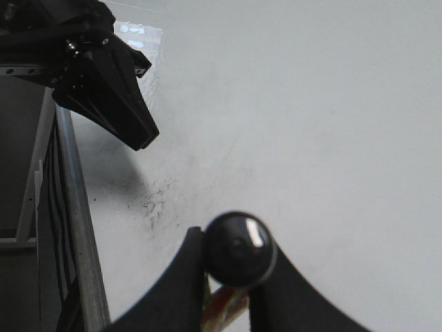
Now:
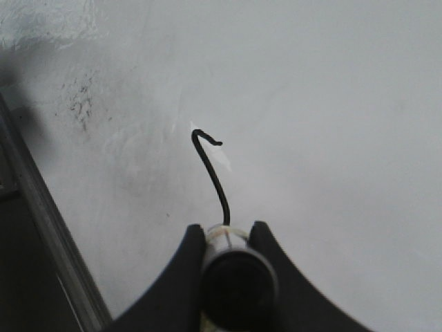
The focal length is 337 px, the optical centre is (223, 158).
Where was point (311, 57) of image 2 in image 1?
[374, 225]
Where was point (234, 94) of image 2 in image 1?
[298, 236]
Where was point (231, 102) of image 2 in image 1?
[294, 242]
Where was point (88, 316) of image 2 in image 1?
out of view
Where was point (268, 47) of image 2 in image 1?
[336, 205]
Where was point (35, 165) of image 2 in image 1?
[96, 248]
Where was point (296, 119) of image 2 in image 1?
[355, 277]
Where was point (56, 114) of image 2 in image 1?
[128, 206]
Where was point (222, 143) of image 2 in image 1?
hidden
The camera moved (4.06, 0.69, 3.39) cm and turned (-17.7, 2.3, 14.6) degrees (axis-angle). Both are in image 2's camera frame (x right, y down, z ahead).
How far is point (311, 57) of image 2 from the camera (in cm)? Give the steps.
Match in image 1: (374, 225)
Lens distortion: small
Without the rotation = (374, 225) rotated by (17.7, -2.3, -14.6) degrees = (357, 83)
Parallax in x = 357 - 311 = 46 px
Pixels from centre = 357 - 223 = 134 px
Depth = (focal length × move right - pixels from centre × move ahead) / parallax = (337 × 4.06 - 134 × 3.39) / 46 = (1368.22 - 454.26) / 46 = 913.96 / 46 = 19.9 cm
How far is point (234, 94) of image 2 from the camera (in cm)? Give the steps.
Match in image 1: (298, 236)
Lens distortion: small
Without the rotation = (298, 236) rotated by (17.7, -2.3, -14.6) degrees = (287, 112)
Parallax in x = 287 - 234 = 53 px
Pixels from centre = 287 - 223 = 64 px
Depth = (focal length × move right - pixels from centre × move ahead) / parallax = (337 × 4.06 - 64 × 3.39) / 53 = (1368.22 - 216.96) / 53 = 1151.26 / 53 = 21.7 cm
